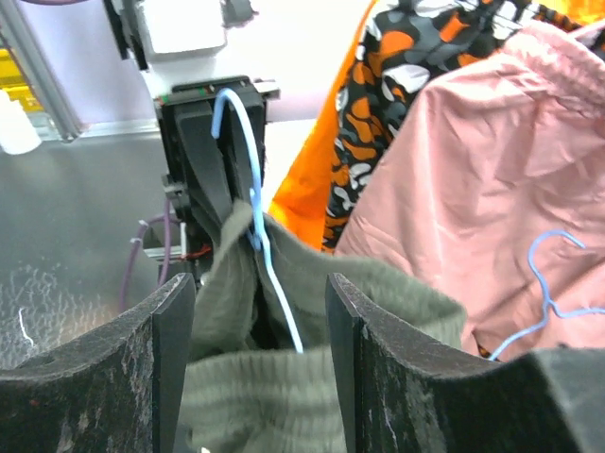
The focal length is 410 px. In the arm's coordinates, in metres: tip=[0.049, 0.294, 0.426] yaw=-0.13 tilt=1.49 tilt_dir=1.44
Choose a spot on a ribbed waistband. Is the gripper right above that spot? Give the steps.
Ribbed waistband: pixel (553, 56)
Going straight down, the gripper lands at: (262, 359)
Error right in the picture ~ 0.204 m
Error up in the picture ~ 0.197 m
Picture right, in the arm's axes = (cos(yaw), sin(yaw)) = (cos(-0.13), sin(-0.13)) = (0.992, -0.130)
Picture up, in the arm's axes = (-sin(yaw), cos(yaw)) = (0.130, 0.992)
Move = error right * picture right + error up * picture up = 0.204 * (0.992, -0.130) + 0.197 * (0.130, 0.992) = (0.228, 0.169) m
Target = tip + move = (0.049, 0.294) + (0.228, 0.169) = (0.277, 0.463) m
Distance to move = sqrt(0.228**2 + 0.169**2) = 0.284 m
Lined up (within 0.02 m)? 0.284 >= 0.02, so no
